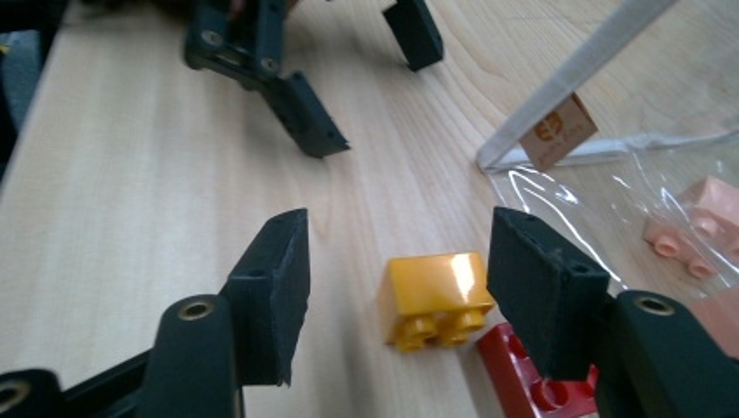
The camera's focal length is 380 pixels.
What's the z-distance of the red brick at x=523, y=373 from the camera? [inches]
Around 4.6 inches
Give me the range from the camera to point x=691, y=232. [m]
Around 0.157 metres
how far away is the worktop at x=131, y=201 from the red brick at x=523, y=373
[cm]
Around 16.2 centimetres
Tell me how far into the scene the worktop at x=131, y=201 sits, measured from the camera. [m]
Around 0.157 metres
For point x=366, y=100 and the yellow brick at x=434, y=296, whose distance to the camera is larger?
Point x=366, y=100
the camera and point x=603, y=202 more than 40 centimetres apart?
No
